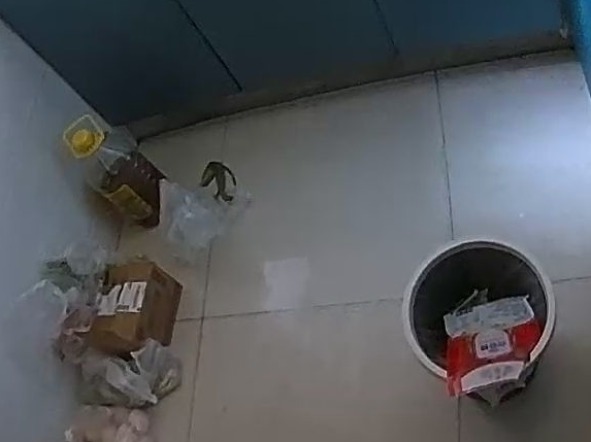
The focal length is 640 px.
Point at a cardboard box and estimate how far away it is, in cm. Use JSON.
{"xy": [139, 297], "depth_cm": 141.8}
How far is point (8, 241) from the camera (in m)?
1.353
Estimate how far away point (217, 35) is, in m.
1.401
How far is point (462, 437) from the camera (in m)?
1.098
